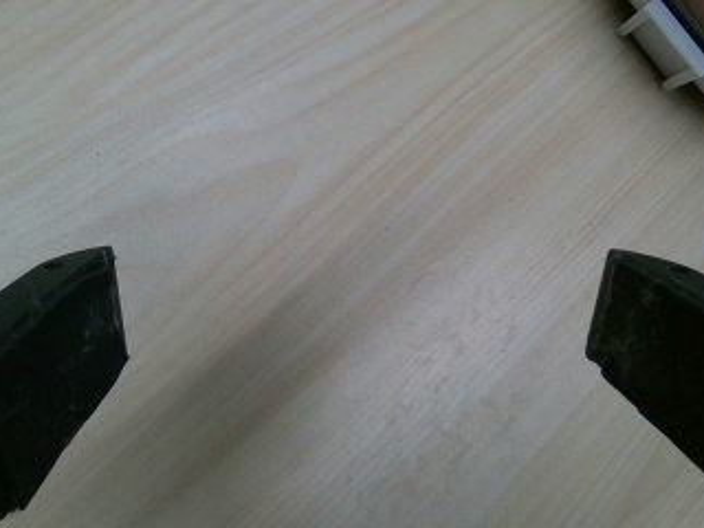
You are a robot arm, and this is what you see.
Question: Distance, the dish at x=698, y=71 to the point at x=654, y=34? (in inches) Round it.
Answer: 1 inch

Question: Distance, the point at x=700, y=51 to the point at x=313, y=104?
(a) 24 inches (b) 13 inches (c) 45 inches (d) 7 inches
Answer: (d) 7 inches

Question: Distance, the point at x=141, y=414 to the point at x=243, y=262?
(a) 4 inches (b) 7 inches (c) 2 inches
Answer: (c) 2 inches

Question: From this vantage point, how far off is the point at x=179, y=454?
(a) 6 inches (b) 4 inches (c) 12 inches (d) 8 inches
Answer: (a) 6 inches

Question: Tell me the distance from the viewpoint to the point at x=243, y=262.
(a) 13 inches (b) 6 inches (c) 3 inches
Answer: (b) 6 inches

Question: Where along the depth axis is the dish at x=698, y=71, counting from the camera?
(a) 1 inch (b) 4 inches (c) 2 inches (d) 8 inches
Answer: (d) 8 inches

